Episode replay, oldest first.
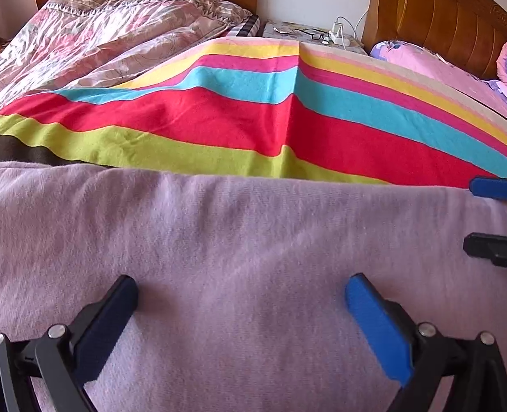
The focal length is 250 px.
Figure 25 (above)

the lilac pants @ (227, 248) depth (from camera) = 4.4 inches
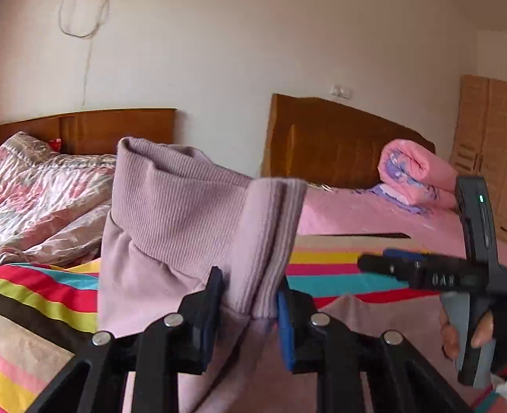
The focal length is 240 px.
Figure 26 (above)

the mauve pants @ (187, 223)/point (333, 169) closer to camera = The mauve pants @ (187, 223)
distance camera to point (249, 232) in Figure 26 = 4.1 inches
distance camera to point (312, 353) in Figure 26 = 2.5 inches
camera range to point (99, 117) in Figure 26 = 48.6 inches
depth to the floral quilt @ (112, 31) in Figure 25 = 30.0 inches
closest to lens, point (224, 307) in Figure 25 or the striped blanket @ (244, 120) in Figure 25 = Point (224, 307) in Figure 25
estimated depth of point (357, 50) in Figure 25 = 36.1 inches
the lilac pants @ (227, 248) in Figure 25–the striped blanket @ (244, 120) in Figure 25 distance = 4.5 inches
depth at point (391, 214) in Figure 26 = 49.7 inches
